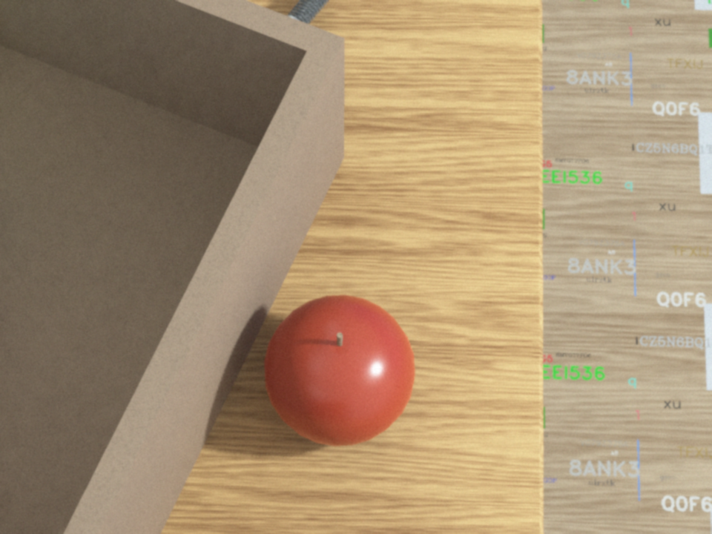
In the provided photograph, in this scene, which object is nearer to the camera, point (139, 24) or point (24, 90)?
point (139, 24)

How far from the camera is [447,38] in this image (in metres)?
1.27

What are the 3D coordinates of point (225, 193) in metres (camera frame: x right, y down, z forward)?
(-0.063, -0.036, 1.233)

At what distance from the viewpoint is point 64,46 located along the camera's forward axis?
1.24 metres

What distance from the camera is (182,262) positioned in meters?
1.22

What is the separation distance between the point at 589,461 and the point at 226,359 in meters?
0.98

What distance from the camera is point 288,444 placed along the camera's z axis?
3.883 feet

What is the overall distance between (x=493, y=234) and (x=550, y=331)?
3.028 feet

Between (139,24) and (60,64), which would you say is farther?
(60,64)

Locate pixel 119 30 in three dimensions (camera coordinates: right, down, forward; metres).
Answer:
(-0.112, -0.112, 1.195)

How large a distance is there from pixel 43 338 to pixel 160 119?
128 millimetres

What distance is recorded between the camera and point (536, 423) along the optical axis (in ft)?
3.90

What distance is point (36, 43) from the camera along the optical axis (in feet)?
4.09

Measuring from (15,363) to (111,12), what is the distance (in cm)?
17.2

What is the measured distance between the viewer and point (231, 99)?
3.966ft

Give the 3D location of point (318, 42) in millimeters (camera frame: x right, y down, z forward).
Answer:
(-17, -101, 1134)

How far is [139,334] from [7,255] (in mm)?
77

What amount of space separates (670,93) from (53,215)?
1103 millimetres

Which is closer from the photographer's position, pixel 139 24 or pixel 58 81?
pixel 139 24

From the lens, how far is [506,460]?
1181mm

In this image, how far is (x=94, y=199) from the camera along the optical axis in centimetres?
123.1
